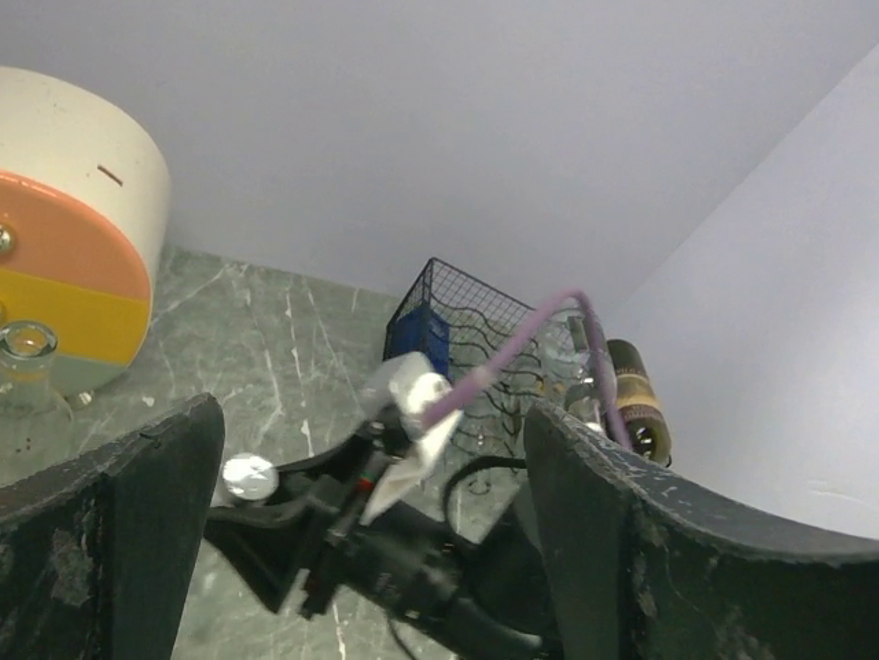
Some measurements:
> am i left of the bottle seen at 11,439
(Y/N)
N.
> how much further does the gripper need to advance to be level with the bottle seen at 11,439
Around 8.7 centimeters forward.
